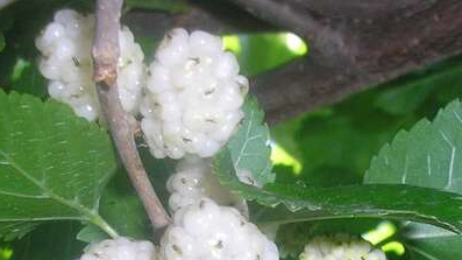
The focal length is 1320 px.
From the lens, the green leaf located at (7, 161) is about 22.2 centimeters away.
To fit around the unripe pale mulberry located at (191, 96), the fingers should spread 1.6 centimeters.
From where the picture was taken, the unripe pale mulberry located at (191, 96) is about 21.5 centimeters away.
